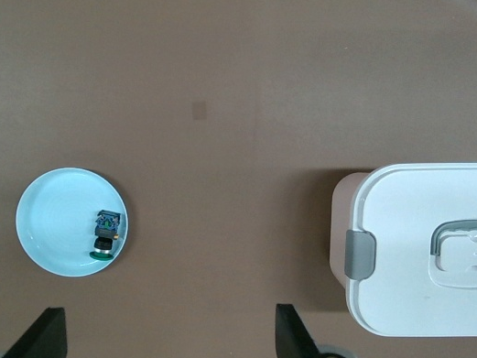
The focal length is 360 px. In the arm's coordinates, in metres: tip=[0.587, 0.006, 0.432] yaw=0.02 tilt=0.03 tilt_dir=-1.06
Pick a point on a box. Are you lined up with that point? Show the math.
Box: pixel (411, 256)
Where the gripper would land: (185, 184)
Gap right in the picture ≈ 0.295 m
Gap up in the picture ≈ -0.082 m
Picture right, in the arm's axes = (cos(yaw), sin(yaw)) = (cos(0.02), sin(0.02)) = (1.000, 0.020)
Picture up, in the arm's axes = (-sin(yaw), cos(yaw)) = (-0.020, 1.000)
Move = gap right · picture right + gap up · picture up = 0.295 · (1.000, 0.020) + (-0.082) · (-0.020, 1.000) = (0.297, -0.076) m
Goal = tip + move = (0.587, 0.006) + (0.297, -0.076) = (0.884, -0.070) m
Distance to move = √(0.297² + (-0.076)²) = 0.307 m
Lined up (within 0.02 m)? 0.307 ≥ 0.02, so no
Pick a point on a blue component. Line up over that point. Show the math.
Blue component: pixel (105, 232)
Where the gripper would land: (185, 184)
Gap right in the picture ≈ -0.130 m
Gap up in the picture ≈ -0.071 m
Picture right, in the arm's axes = (cos(yaw), sin(yaw)) = (cos(0.02), sin(0.02)) = (1.000, 0.020)
Picture up, in the arm's axes = (-sin(yaw), cos(yaw)) = (-0.020, 1.000)
Move = gap right · picture right + gap up · picture up = -0.130 · (1.000, 0.020) + (-0.071) · (-0.020, 1.000) = (-0.129, -0.074) m
Goal = tip + move = (0.587, 0.006) + (-0.129, -0.074) = (0.458, -0.068) m
Distance to move = √((-0.129)² + (-0.074)²) = 0.149 m
Lined up before the move (within 0.02 m)? 0.149 ≥ 0.02, so no
